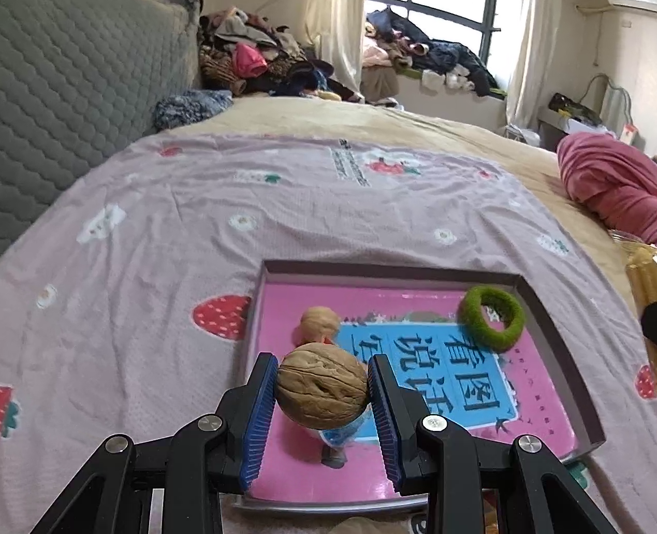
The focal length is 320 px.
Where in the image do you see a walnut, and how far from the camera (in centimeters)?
[322, 393], 10.1 centimeters

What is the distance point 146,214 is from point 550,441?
0.55 metres

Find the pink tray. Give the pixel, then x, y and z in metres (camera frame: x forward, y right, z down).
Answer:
(555, 341), at (0.268, 0.240, 0.076)

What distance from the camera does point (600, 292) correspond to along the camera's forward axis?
375 millimetres

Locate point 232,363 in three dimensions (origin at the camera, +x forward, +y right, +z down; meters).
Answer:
(0.249, -0.080, 0.080)

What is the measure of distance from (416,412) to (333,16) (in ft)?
8.13

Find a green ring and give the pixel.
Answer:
[492,317]

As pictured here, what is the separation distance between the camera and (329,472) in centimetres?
18.6

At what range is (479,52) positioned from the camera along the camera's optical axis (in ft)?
8.38

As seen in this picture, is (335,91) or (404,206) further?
(335,91)

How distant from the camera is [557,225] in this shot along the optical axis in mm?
530

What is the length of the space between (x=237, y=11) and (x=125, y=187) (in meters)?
1.61

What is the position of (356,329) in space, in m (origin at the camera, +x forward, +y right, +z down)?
(0.292, 0.026, 0.057)

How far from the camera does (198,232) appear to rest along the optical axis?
378 mm

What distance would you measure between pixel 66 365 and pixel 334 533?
0.26 meters

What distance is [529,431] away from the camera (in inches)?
8.28

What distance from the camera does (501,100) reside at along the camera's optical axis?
2289mm

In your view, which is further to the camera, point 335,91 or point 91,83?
point 335,91

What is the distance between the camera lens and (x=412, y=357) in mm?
269

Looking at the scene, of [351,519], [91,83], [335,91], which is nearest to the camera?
[351,519]
